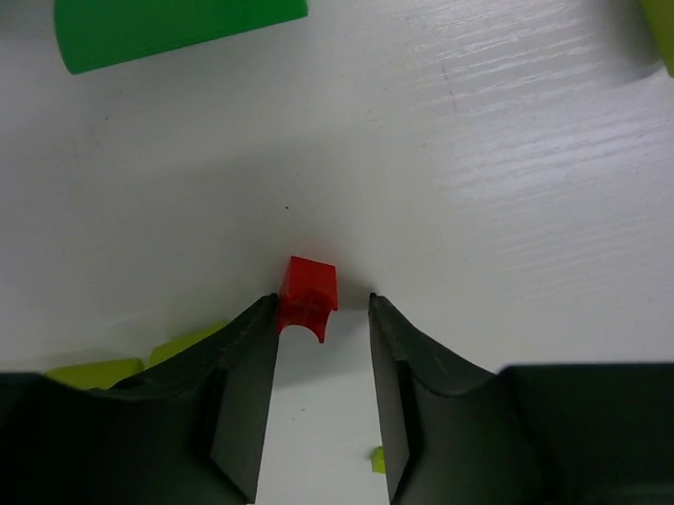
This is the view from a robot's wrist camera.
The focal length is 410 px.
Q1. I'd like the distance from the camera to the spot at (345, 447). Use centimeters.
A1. 20.1

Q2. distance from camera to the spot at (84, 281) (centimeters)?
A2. 14.1

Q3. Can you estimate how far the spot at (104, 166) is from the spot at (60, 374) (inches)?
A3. 3.6

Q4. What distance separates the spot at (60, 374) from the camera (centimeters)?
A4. 16.0

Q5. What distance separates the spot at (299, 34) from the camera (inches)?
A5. 4.1

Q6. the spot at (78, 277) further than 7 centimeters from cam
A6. yes

